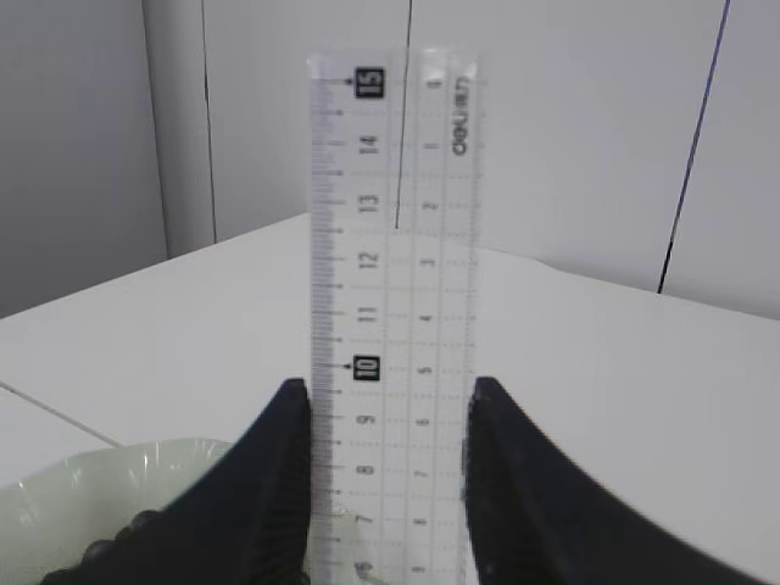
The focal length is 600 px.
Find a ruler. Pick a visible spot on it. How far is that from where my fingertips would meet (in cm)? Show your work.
Where the fingertips would meet: at (386, 394), depth: about 12.1 cm
Ruler: at (394, 293), depth: about 10.8 cm
Forward = object depth - fingertip depth = 10.8 - 12.1 = -1.3 cm
Right of the fingertips: about 0.1 cm
Down from the fingertips: about -2.1 cm
Distance = sqrt(forward^2 + right^2 + down^2) = sqrt((-1.3)^2 + 0.1^2 + (-2.1)^2) = 2.5 cm
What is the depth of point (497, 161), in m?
0.851
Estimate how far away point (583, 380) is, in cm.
56.4
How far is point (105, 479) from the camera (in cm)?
35.6
